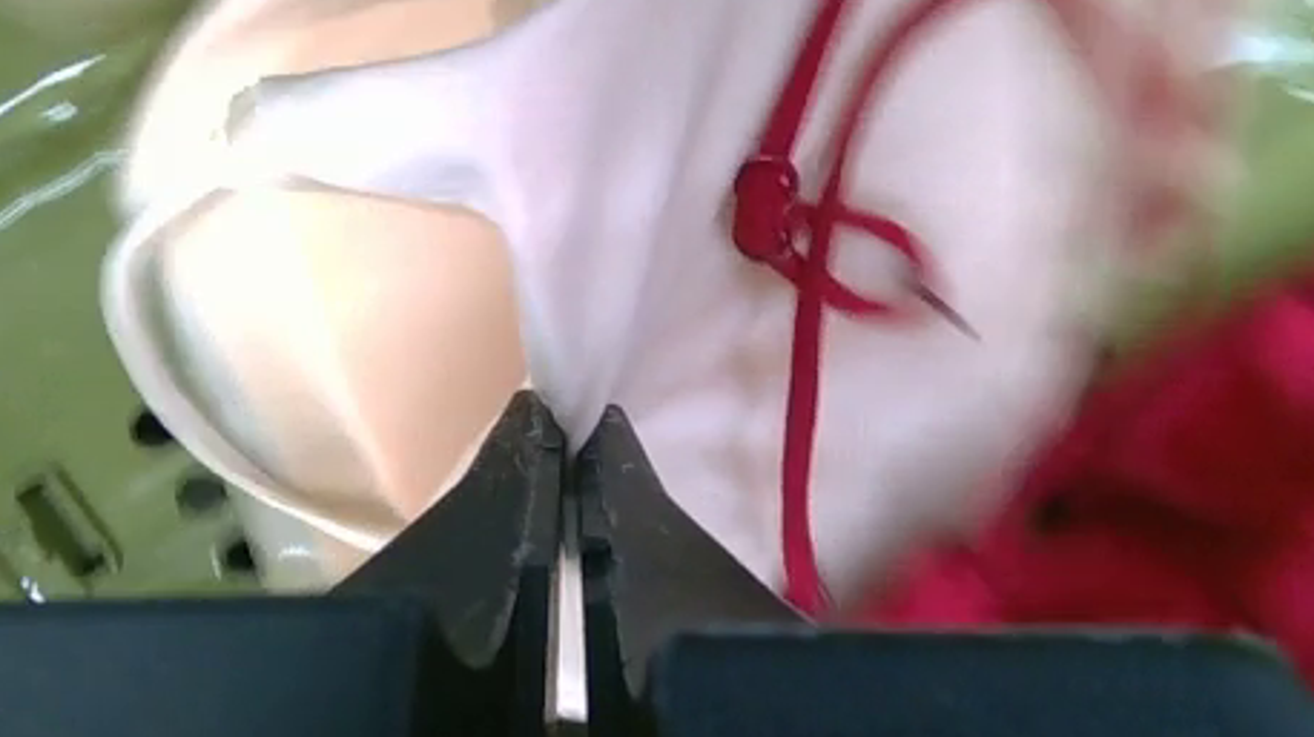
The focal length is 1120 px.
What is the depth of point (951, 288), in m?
0.195
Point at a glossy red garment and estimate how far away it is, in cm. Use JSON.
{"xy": [1286, 477], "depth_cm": 21.0}
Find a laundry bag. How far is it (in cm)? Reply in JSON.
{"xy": [905, 147], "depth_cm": 18.4}
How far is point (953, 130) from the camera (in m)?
0.188
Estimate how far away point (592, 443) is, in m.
0.128
